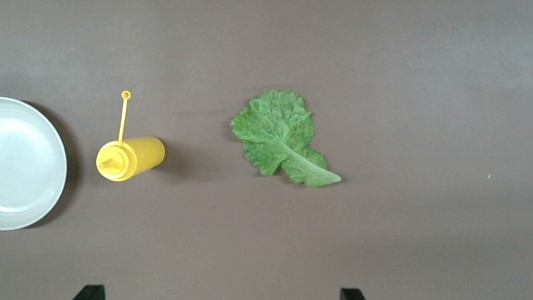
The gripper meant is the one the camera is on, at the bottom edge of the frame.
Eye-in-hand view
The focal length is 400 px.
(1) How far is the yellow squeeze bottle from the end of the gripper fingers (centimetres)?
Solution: Right now, the yellow squeeze bottle is 32.4 cm from the gripper tips.
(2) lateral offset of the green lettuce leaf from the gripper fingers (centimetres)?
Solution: Compared with the fingertips, the green lettuce leaf sits off to the side by 4.5 cm to the right.
